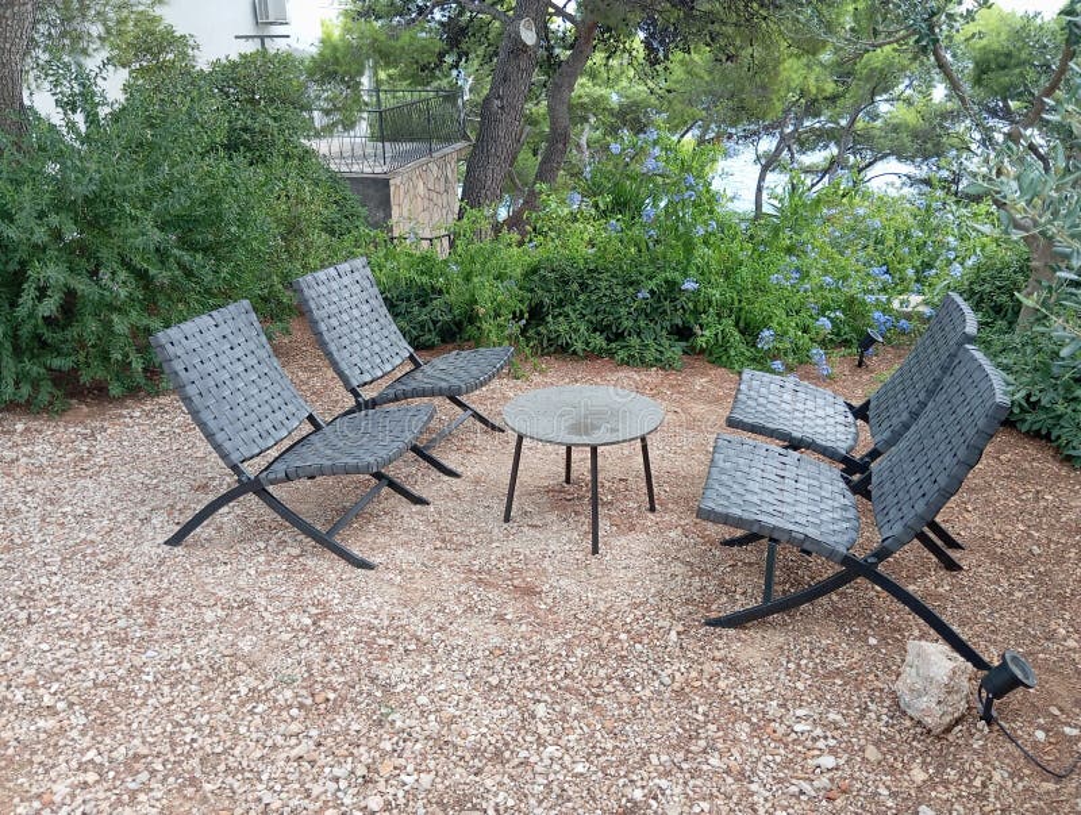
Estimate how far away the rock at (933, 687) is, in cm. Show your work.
Edges: (932, 642), (933, 734)
Physical size ~ 26.6 cm
Size in pixels = sqrt((933 - 932)**2 + (734 - 642)**2) = 92 px
Focal length ~ 890 px
Distance = focal length * physical size / size in pixels = 890 * 26.6 / 92 = 257.3 cm
